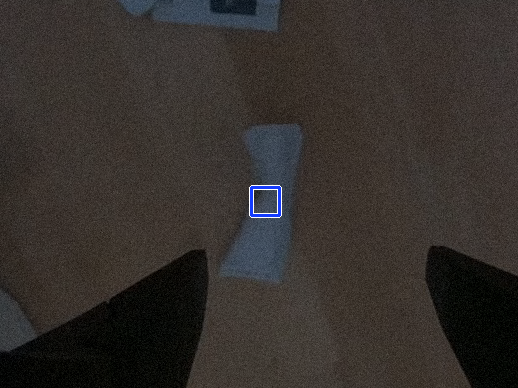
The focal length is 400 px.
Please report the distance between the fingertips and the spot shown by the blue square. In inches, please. Approx. 3.7 in
